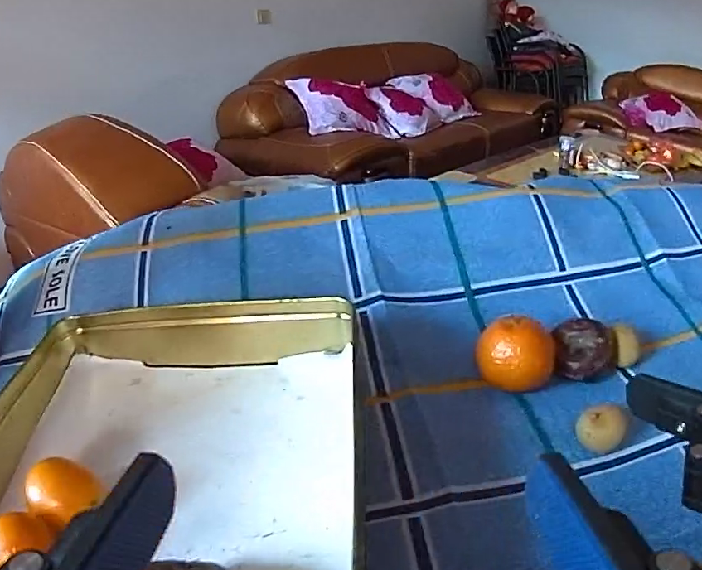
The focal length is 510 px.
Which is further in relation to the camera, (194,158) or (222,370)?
(194,158)

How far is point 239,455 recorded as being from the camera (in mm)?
245

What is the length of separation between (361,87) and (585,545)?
2.688 meters

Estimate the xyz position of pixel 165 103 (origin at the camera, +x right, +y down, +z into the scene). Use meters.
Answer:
(-0.945, -0.942, 2.367)

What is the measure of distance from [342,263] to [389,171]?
191.8 centimetres

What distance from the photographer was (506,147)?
9.329ft

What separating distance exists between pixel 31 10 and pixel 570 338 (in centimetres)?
249.9

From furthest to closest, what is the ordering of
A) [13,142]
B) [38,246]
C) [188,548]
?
[13,142], [38,246], [188,548]

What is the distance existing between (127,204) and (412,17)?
3043 mm

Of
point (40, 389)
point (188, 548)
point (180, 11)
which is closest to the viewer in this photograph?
point (188, 548)

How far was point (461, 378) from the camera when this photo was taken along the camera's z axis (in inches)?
11.51

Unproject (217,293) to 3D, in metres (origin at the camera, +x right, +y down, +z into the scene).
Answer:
(-0.094, 0.005, 0.349)

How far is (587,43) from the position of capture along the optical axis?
3551mm

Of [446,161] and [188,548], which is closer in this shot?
[188,548]

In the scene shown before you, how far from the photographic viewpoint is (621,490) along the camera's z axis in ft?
0.674

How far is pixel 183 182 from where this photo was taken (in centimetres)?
116.0

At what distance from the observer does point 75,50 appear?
6.397 ft

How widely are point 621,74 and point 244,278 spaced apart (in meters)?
3.952

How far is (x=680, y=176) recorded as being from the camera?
168.3 cm

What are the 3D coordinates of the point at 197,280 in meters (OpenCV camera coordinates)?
(-0.110, -0.004, 0.354)

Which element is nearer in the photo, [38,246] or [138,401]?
[138,401]

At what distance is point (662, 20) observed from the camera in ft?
9.991

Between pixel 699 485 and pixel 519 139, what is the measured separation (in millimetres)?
3128
